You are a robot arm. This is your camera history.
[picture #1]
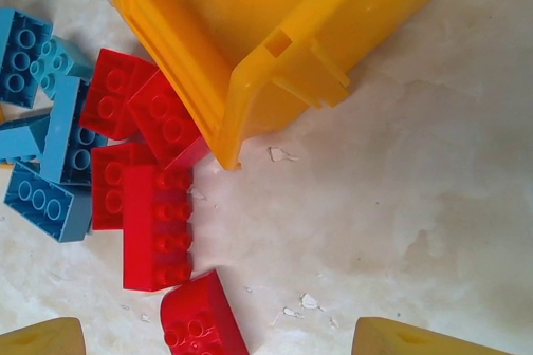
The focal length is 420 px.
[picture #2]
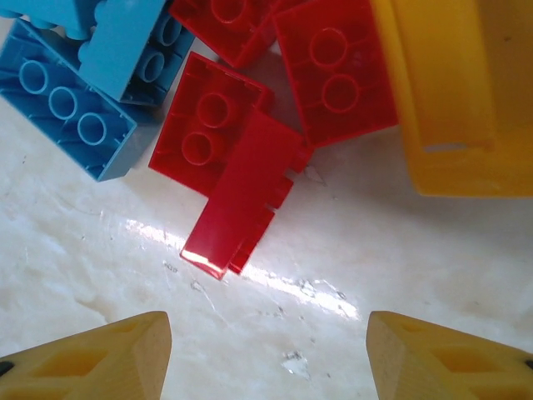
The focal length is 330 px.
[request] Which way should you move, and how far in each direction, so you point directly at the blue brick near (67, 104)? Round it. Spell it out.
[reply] Left: eight centimetres, then up: five centimetres.
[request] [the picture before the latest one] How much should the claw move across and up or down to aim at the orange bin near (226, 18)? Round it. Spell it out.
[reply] Right: one centimetre, then up: five centimetres.
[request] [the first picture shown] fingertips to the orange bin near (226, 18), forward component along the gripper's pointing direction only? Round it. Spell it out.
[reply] Seventeen centimetres.
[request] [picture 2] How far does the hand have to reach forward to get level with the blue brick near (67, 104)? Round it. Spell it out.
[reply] Seven centimetres.
